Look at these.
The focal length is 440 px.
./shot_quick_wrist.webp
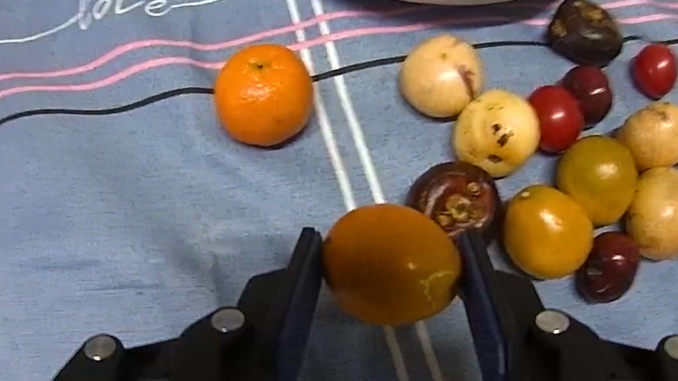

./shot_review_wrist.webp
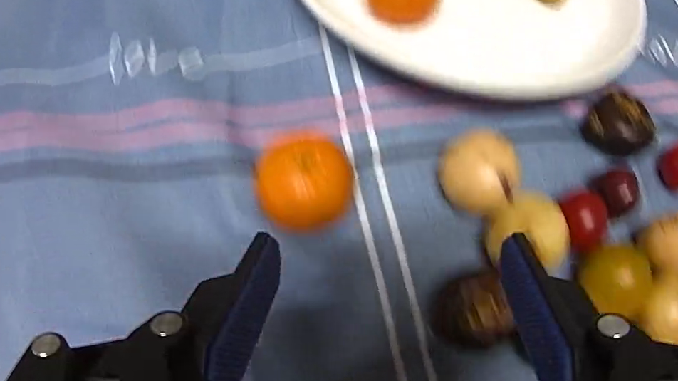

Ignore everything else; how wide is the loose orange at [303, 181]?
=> The loose orange at [303, 181] has a width of 4.4 centimetres.
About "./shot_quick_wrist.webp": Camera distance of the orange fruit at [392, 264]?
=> Judging by eye, the orange fruit at [392, 264] is 10.5 centimetres from the camera.
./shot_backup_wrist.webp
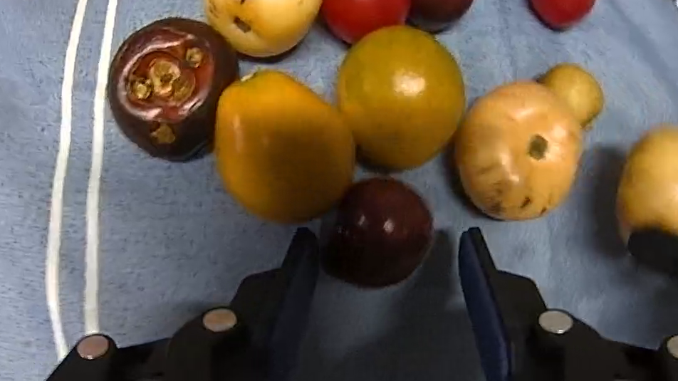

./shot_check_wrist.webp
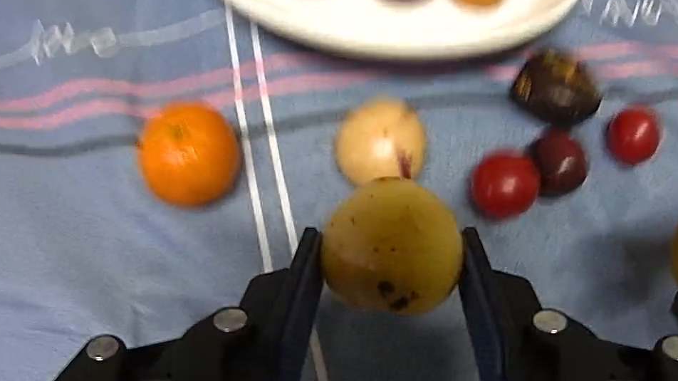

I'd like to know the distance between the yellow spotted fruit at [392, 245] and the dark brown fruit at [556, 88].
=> A straight line from the yellow spotted fruit at [392, 245] to the dark brown fruit at [556, 88] would be 14.5 centimetres long.
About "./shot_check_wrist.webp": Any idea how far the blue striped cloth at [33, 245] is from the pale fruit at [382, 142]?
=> The distance of the blue striped cloth at [33, 245] from the pale fruit at [382, 142] is about 18.3 centimetres.
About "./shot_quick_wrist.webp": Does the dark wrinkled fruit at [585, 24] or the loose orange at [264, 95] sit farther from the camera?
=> Of the dark wrinkled fruit at [585, 24] and the loose orange at [264, 95], the more distant from the viewpoint is the dark wrinkled fruit.
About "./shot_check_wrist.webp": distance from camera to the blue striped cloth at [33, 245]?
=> The blue striped cloth at [33, 245] appears at a camera distance of 15.8 centimetres.
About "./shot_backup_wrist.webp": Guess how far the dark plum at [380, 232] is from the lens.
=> From the lens, the dark plum at [380, 232] is about 11.1 centimetres away.
